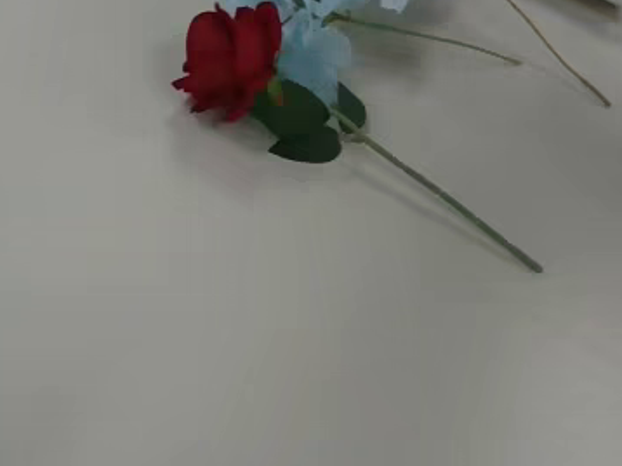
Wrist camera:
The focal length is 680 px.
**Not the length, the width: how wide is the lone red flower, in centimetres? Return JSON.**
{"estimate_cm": 6.2}

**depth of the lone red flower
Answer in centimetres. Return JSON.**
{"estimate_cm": 46.5}

